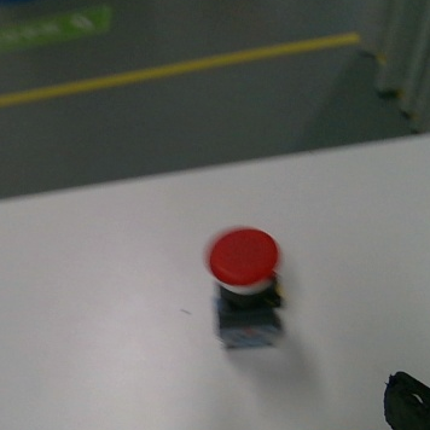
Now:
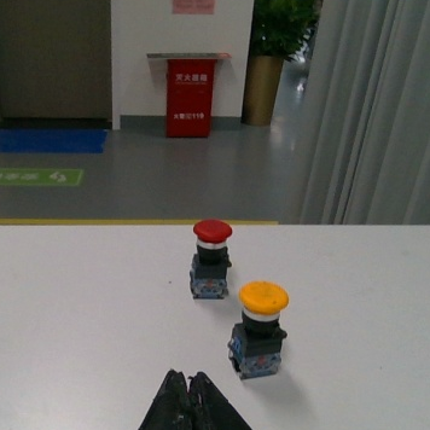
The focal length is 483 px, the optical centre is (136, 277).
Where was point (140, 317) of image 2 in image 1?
[145, 397]
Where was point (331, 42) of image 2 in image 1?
out of view
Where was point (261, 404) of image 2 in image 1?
out of view
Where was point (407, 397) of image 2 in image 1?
out of view
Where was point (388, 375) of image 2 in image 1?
out of view
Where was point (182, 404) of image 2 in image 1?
on the gripper
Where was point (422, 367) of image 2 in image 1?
out of view
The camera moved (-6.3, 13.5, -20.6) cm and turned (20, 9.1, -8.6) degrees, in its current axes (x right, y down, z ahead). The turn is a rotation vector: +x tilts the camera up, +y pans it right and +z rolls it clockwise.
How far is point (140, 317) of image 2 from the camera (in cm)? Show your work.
Match in image 1: (145, 397)
Lens distortion: small
With the camera's turn undone = (145, 397) rotated by (-20, -9.1, 8.6) degrees = (26, 599)
Parallax in y = 599 - 317 = 282 px
Pixels from centre = 599 - 277 = 322 px
Depth = (focal length × move down - pixels from centre × move ahead) / parallax = (483 × 13.5 - 322 × (-20.6)) / 282 = (6520.5 - (-6633.2)) / 282 = 13153.7 / 282 = 46.6 cm
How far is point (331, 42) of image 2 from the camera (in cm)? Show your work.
Match in image 1: out of view, so can't triangulate
Depth by eye ≈ 126.5 cm
